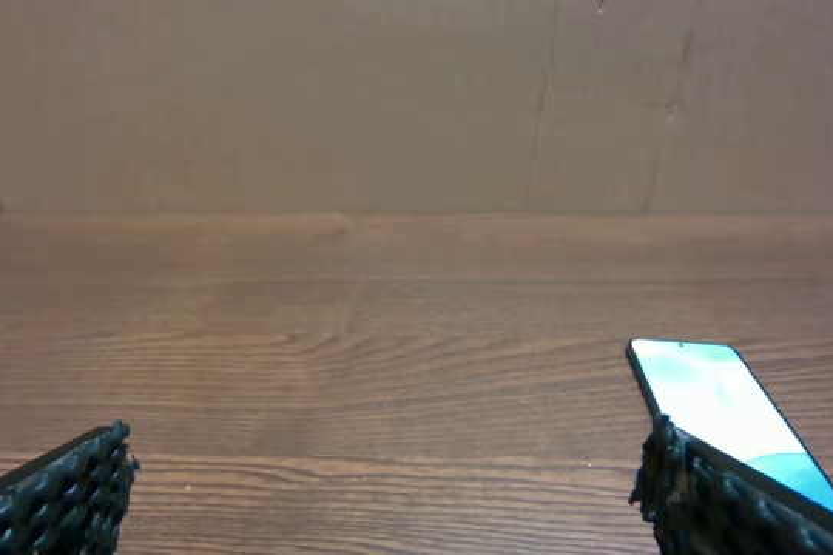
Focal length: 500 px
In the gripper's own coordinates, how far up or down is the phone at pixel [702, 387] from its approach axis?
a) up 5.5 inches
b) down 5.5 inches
b
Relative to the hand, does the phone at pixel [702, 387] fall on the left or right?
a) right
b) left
a
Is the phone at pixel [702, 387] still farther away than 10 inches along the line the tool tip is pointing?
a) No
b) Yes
a
